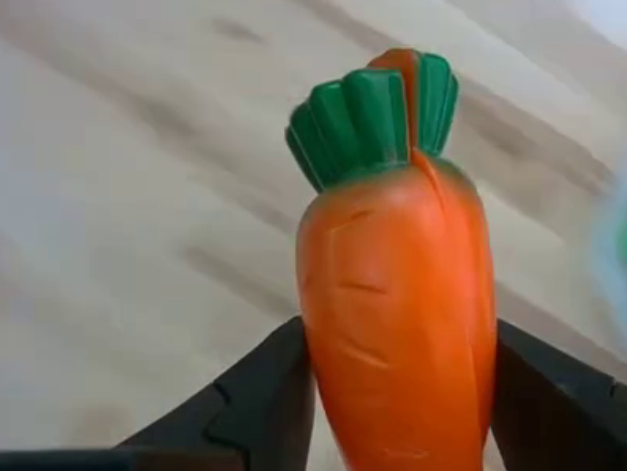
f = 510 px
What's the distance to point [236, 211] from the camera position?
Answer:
0.314 m
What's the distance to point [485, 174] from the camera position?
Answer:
0.316 m
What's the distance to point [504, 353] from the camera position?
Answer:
0.087 m
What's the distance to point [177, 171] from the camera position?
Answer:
0.316 m
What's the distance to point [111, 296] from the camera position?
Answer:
0.309 m
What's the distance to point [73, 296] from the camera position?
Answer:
0.309 m
